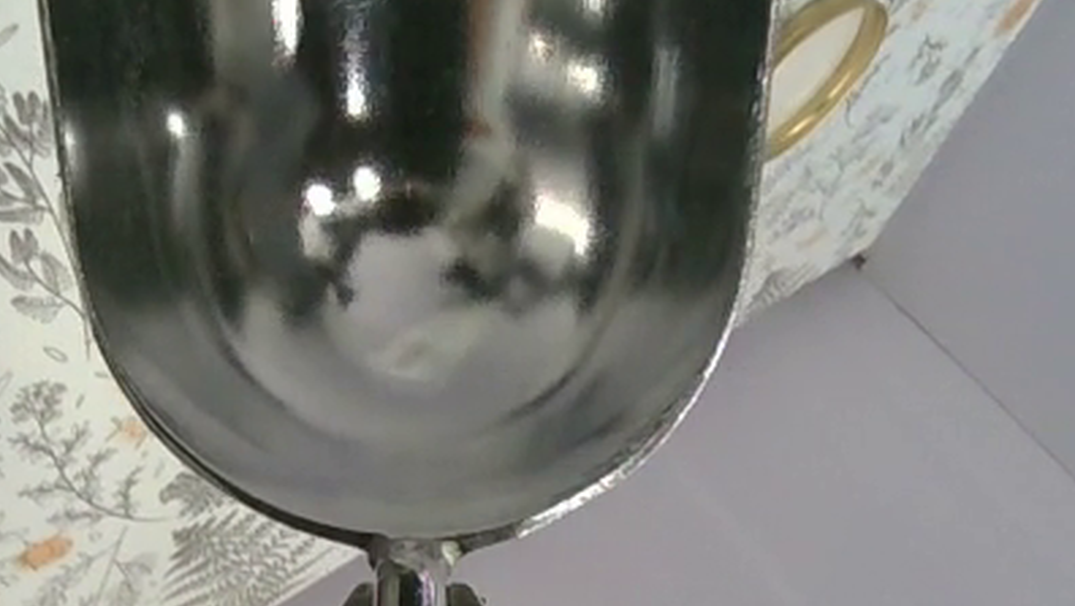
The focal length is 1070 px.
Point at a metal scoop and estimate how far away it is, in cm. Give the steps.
Pixel: (408, 66)
Opposite edges: (74, 229), (747, 229)
Size in the image = 747 - 74 = 673 px
True size ~ 7.7 cm
Depth = focal length * true size / size in the image = 1070 * 7.7 / 673 = 12.2 cm
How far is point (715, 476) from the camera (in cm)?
71.2
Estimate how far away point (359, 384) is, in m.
0.122
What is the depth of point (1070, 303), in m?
0.684
